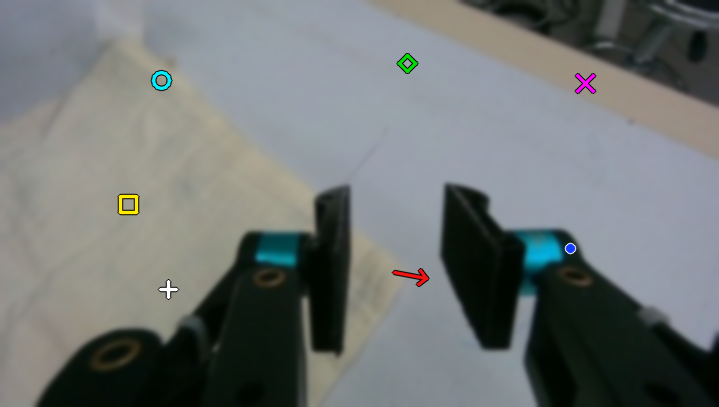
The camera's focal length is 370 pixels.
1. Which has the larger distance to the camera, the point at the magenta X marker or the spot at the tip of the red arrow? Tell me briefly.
The point at the magenta X marker is deeper.
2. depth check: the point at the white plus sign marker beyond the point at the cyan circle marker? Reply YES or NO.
NO.
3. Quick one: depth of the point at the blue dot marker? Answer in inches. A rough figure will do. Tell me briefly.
It's about 3 inches away.
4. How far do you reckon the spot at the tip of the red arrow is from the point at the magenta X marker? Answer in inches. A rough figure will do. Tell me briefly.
They're about 8 inches apart.
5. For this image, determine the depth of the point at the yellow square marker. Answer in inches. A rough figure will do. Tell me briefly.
9 inches from the camera.
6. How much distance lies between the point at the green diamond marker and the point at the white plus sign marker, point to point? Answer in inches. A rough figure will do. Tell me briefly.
Estimated: 9 inches.
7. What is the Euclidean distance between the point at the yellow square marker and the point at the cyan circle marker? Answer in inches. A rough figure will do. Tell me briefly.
It comes to 4 inches.
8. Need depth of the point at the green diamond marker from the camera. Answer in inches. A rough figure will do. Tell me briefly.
Estimated at 11 inches.
